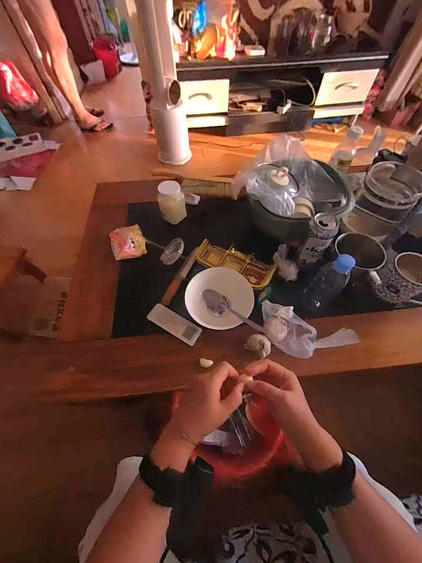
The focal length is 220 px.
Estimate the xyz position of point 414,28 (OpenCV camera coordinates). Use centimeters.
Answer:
(138.7, -172.2, 150.3)

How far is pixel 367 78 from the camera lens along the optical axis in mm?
1596

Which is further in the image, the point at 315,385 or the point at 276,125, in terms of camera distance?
the point at 276,125

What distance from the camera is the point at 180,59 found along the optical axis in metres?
1.397

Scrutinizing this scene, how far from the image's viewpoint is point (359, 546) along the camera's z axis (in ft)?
1.049

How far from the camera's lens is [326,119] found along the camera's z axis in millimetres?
1844

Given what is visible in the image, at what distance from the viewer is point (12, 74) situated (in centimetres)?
147.8

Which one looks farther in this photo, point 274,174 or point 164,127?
point 164,127

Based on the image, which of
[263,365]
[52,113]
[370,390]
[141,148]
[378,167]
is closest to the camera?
[263,365]

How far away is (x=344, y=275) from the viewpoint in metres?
0.455

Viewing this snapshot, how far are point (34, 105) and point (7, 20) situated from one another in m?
0.429

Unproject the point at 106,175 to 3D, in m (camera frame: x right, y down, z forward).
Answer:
(-1.020, -1.039, 2.155)

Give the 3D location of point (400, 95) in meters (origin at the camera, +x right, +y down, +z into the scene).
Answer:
(1.492, -1.467, 1.738)

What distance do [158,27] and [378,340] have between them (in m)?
1.634

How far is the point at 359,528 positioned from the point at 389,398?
54.8 cm

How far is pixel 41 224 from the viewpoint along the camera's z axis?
1.613m

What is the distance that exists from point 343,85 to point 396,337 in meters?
1.914

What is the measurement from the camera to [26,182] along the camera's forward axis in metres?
1.485

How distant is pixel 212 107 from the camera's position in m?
1.599

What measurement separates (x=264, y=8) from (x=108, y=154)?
1.618m

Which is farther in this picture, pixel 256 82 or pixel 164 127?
pixel 256 82

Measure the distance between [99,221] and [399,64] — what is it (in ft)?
8.048

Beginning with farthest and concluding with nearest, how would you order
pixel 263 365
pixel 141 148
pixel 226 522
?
pixel 141 148 > pixel 226 522 > pixel 263 365
